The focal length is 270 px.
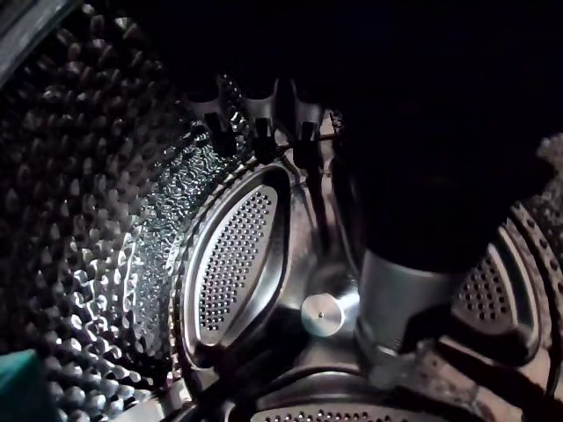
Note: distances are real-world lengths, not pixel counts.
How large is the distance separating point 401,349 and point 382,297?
0.023 m

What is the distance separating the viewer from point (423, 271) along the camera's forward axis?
0.061 metres

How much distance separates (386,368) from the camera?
9.0cm

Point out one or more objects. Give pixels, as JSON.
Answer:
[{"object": "shiny perforated drum", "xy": [230, 265]}]

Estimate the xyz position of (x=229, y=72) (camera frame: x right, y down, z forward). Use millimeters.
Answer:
(-16, -40, 73)

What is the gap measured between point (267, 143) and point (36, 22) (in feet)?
0.552

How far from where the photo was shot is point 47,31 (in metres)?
0.113

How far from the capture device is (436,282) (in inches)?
2.40

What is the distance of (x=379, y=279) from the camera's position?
0.070m

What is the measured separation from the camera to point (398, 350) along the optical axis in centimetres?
8.2

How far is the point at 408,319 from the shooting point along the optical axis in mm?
72

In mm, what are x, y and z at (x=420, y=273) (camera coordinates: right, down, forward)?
(30, 13, 61)

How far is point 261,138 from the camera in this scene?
0.125 m
